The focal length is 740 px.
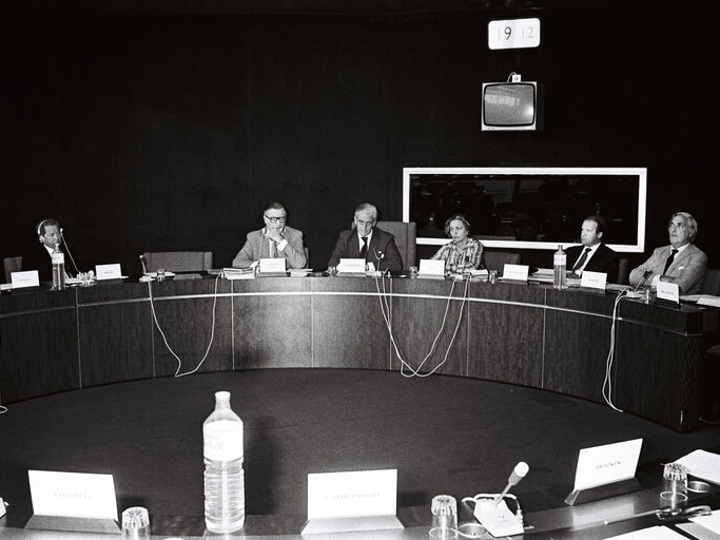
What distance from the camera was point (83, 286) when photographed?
536 cm

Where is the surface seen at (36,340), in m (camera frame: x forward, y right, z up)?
(5.10, -2.22, -0.48)

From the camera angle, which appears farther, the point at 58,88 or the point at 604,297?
the point at 58,88

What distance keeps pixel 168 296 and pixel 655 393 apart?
11.5 ft

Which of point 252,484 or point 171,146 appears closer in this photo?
point 252,484

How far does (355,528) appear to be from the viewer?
1.67 m

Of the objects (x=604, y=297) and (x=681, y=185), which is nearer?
(x=604, y=297)

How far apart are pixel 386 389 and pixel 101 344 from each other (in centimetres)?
211

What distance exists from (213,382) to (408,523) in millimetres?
4039

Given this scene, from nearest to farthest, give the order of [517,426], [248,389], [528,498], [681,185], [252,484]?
[528,498]
[252,484]
[517,426]
[248,389]
[681,185]

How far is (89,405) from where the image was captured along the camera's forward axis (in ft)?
16.4

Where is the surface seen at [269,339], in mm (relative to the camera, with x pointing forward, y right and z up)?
(5890, -721, -550)

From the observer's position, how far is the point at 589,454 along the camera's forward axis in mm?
1872

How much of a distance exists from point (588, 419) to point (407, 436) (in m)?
1.22

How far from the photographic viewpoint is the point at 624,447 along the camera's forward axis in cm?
194

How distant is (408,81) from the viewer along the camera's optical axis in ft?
24.3

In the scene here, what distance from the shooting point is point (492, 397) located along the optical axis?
17.0ft

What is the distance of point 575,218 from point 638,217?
57 cm

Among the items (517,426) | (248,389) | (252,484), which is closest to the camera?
(252,484)

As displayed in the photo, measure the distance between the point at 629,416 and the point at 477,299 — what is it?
1.36m

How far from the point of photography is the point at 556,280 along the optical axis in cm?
526

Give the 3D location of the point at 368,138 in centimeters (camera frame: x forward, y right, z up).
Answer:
(750, 9, 133)

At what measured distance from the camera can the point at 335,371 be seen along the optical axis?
5858 mm
